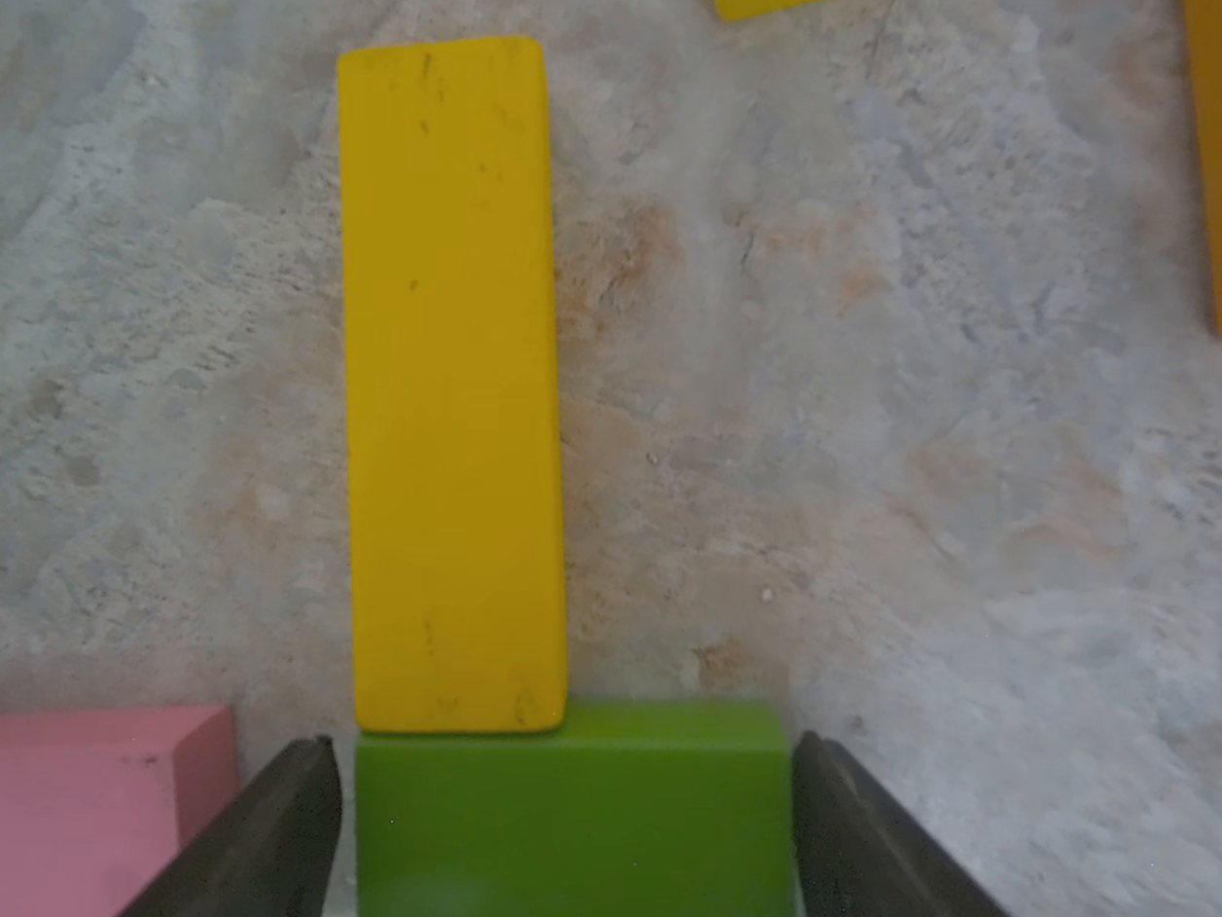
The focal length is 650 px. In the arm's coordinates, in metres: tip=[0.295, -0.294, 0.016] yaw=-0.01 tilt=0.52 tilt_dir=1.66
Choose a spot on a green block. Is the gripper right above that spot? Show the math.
Green block: pixel (568, 833)
Where the gripper would land: (566, 762)
Offset right in the picture ≈ 0.001 m
Offset up in the picture ≈ -0.002 m
Picture right, in the arm's axes = (cos(yaw), sin(yaw)) = (cos(-0.01), sin(-0.01)) = (1.000, -0.010)
Picture up, in the arm's axes = (-sin(yaw), cos(yaw)) = (0.010, 1.000)
Move = offset right × picture right + offset up × picture up = 0.001 × (1.000, -0.010) + (-0.002) × (0.010, 1.000) = (0.001, -0.002) m
New position = tip + move = (0.295, -0.294) + (0.001, -0.002) = (0.296, -0.296) m
Length of the move = √(0.001² + (-0.002)²) = 0.002 m
Lined up (within 0.02 m)? 0.002 < 0.02, so yes
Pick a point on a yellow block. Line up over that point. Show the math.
Yellow block: pixel (456, 387)
Where the gripper would land: (566, 762)
Offset right in the picture ≈ -0.015 m
Offset up in the picture ≈ 0.051 m
Picture right, in the arm's axes = (cos(yaw), sin(yaw)) = (cos(-0.01), sin(-0.01)) = (1.000, -0.010)
Picture up, in the arm's axes = (-sin(yaw), cos(yaw)) = (0.010, 1.000)
Move = offset right × picture right + offset up × picture up = -0.015 × (1.000, -0.010) + 0.051 × (0.010, 1.000) = (-0.014, 0.051) m
New position = tip + move = (0.295, -0.294) + (-0.014, 0.051) = (0.281, -0.243) m
Length of the move = √((-0.014)² + 0.051²) = 0.053 m
Lined up to begin with (within 0.02 m)? 0.053 ≥ 0.02, so no
